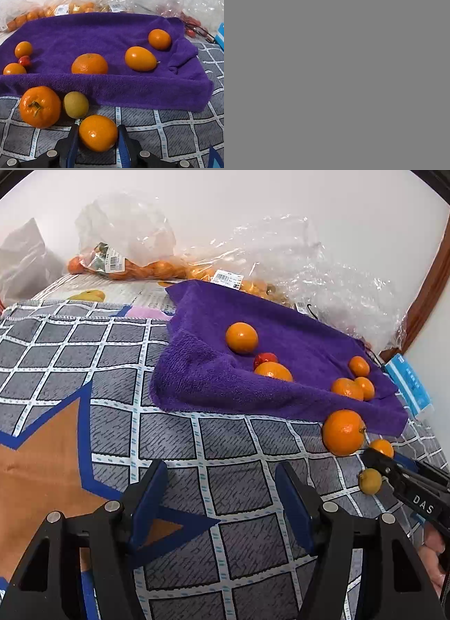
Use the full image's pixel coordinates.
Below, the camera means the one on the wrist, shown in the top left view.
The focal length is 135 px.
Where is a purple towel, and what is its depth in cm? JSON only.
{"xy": [96, 32], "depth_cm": 24.9}
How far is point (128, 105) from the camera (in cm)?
13.9
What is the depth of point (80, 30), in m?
0.262
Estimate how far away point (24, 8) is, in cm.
31.3
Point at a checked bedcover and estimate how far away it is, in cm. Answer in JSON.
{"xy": [161, 142], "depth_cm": 11.2}
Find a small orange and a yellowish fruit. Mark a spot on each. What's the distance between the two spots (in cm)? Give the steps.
Small orange: pixel (98, 133), depth ≈ 10.1 cm
Yellowish fruit: pixel (76, 105), depth ≈ 12.5 cm
Offset across the image ≈ 2.9 cm
Depth offset = 12.5 − 10.1 = 2.4 cm
Distance = √(offset across the image² + depth offset²) = √(2.9² + 2.4²) = 3.8 cm
